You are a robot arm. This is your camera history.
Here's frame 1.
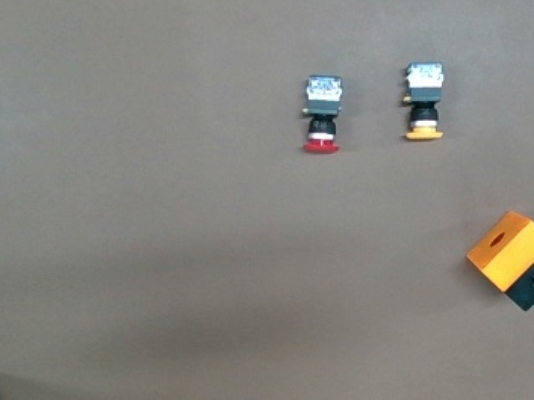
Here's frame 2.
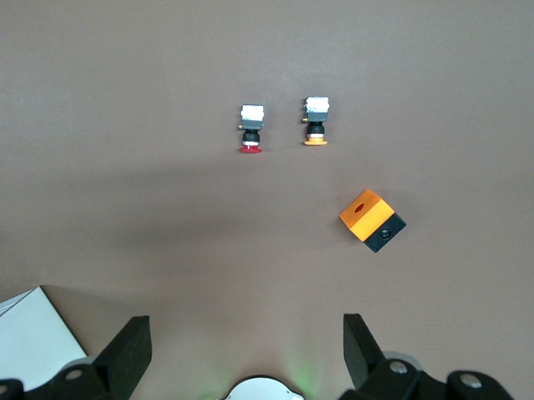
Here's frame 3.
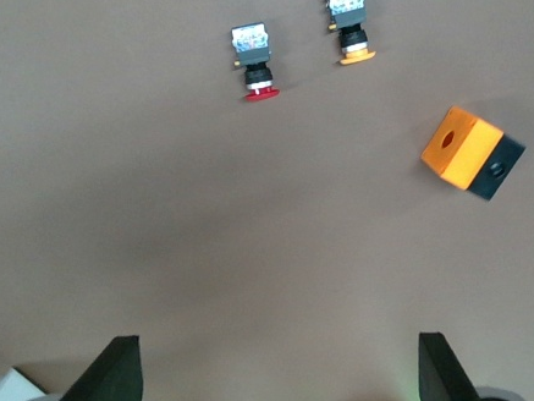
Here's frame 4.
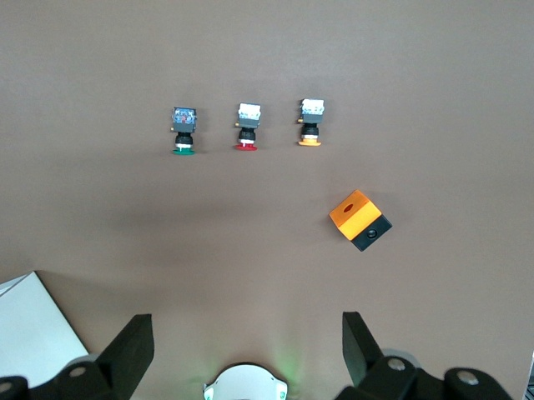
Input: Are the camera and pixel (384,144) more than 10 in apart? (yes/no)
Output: yes
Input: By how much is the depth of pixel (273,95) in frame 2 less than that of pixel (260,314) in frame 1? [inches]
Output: 5.0 in
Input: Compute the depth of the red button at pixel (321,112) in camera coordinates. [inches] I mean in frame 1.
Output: 24.2 in
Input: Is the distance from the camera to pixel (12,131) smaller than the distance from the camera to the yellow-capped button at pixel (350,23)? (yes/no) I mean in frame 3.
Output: no
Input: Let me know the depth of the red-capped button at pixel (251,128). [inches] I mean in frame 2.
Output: 21.1 in
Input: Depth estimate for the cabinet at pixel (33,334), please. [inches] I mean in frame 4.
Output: 22.5 in
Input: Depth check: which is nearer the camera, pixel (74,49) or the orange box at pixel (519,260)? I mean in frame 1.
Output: the orange box at pixel (519,260)
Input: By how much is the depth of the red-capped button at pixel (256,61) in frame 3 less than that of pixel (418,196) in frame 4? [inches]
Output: 5.2 in
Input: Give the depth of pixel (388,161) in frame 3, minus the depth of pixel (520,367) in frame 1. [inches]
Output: -3.6 in
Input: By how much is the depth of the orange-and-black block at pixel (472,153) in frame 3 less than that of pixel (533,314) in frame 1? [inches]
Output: 6.5 in
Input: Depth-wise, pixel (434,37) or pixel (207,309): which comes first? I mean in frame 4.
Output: pixel (434,37)
